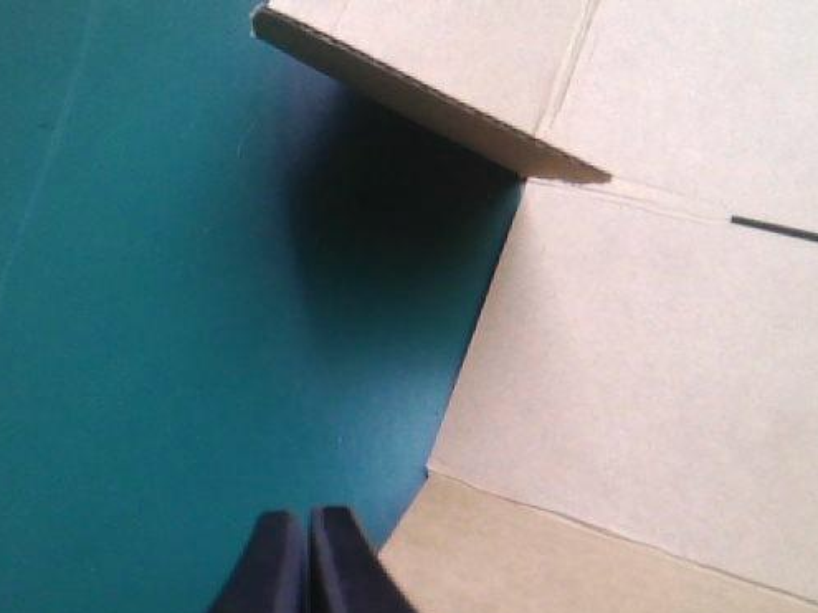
The gripper's remaining advance to be level with the teal-green cover at (23, 331) is 144 millimeters.
The lateral offset of the teal-green cover at (23, 331) from the gripper fingertips is 86 millimeters left.
